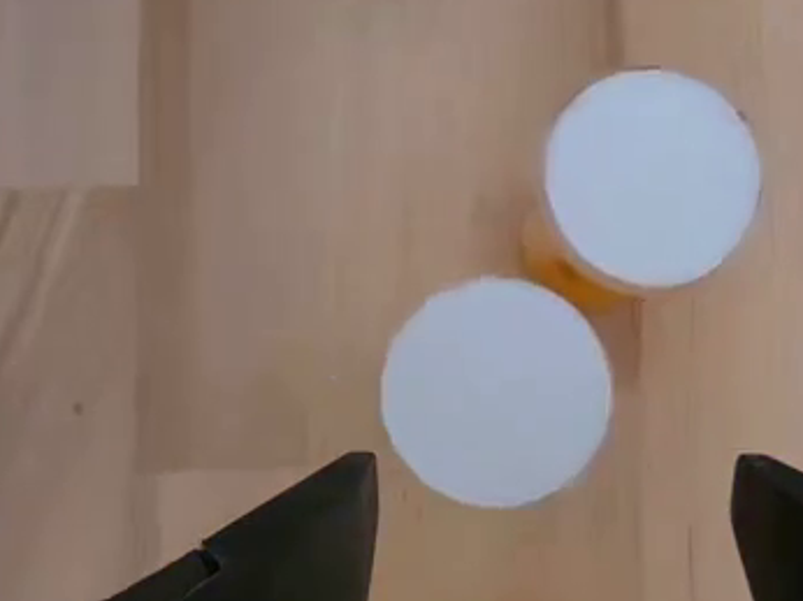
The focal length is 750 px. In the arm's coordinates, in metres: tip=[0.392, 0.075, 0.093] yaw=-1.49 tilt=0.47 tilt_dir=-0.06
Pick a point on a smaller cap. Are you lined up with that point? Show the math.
Smaller cap: at (495, 381)
Going straight down, the gripper lands at: (537, 467)
Gap right in the image ≈ -0.009 m
Gap up in the image ≈ 0.017 m
Image right, in the arm's axes = (cos(yaw), sin(yaw)) = (cos(-1.49), sin(-1.49)) = (0.081, -0.997)
Image up, in the arm's axes = (-sin(yaw), cos(yaw)) = (0.997, 0.081)
Move = gap right × image right + gap up × image up = -0.009 × (0.081, -0.997) + 0.017 × (0.997, 0.081) = (0.016, 0.010) m
Goal = tip + move = (0.392, 0.075) + (0.016, 0.010) = (0.408, 0.085) m
Distance to move = √(0.016² + 0.010²) = 0.019 m
Lined up (within 0.02 m)? 0.019 < 0.02, so yes
